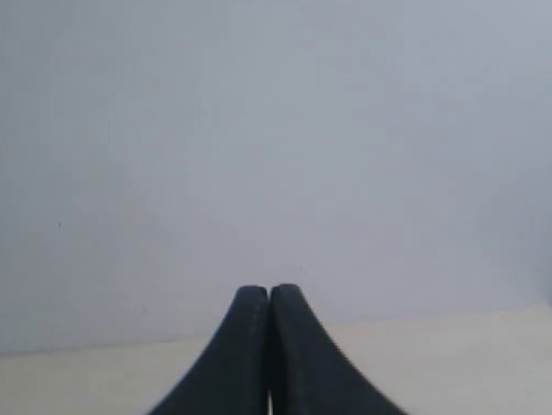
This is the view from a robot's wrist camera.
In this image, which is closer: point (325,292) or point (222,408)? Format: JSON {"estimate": "point (222,408)"}
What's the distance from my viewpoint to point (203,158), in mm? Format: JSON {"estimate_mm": 662}
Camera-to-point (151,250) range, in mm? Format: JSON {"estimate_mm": 689}
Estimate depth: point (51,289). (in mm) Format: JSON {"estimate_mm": 686}
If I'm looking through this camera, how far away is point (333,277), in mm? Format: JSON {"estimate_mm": 733}
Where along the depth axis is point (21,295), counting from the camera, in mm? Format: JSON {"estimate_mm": 683}
